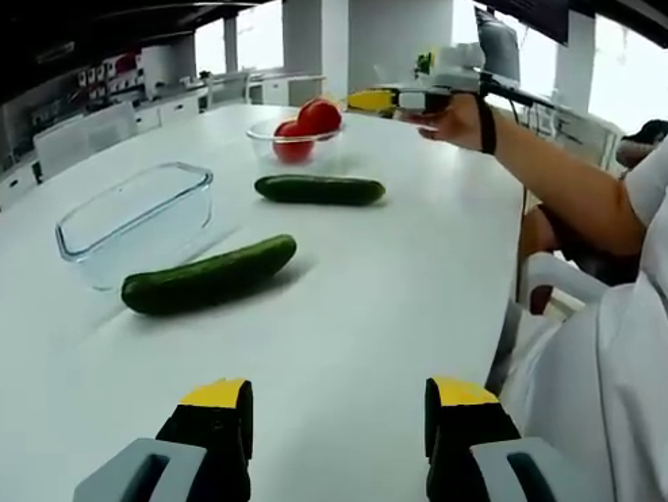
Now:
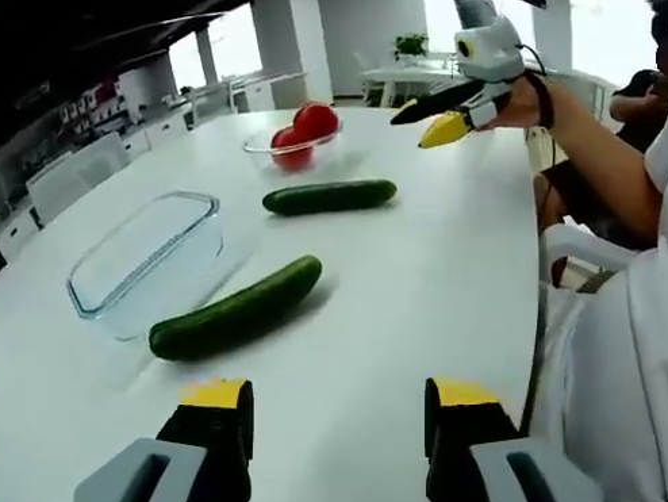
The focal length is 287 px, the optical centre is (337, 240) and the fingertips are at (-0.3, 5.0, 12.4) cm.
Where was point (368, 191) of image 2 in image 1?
[358, 189]
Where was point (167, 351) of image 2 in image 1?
[137, 302]
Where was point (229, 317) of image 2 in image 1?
[200, 278]
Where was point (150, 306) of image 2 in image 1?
[130, 259]
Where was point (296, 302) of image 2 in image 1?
[268, 275]
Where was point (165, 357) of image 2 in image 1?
[135, 308]
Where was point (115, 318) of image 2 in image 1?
[95, 267]
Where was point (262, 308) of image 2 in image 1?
[234, 275]
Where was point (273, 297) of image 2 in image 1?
[246, 266]
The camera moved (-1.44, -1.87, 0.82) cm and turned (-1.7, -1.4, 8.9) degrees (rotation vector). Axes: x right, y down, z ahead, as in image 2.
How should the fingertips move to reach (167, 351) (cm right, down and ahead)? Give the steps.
Same point in image 1: (137, 302)
Lens distortion: too large to triangulate
Depth: about 17.9 cm
Right of the camera: about -13.0 cm
Down from the camera: about 8.5 cm
From the fingertips = (right, down, depth) - fingertips = (-13.0, 8.5, 17.9) - (-0.3, 5.0, 12.4) = (-12.7, 3.5, 5.5) cm
Between the fingers? no
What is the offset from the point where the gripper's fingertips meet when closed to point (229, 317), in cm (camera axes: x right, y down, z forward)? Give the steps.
Same point in image 1: (200, 278)
Lens distortion: small
With the camera's turn undone = (200, 278) rotated by (1.7, 1.4, -8.9) degrees = (216, 289)
Parallax in y = 289 - 317 = -28 px
Pixels from centre = 289 - 240 = 49 px
Depth = (focal length * move down - pixels from centre * move ahead) / parallax = (287 * (-1.87) - 49 * 0.82) / (-28) = (-536.69 - 40.18) / (-28) = -576.87 / (-28) = 20.6 cm
Right of the camera: about -8.4 cm
Down from the camera: about 6.0 cm
From the fingertips = (right, down, depth) - fingertips = (-8.4, 6.0, 20.6) - (-0.3, 5.0, 12.4) = (-8.1, 1.0, 8.2) cm
Between the fingers? no
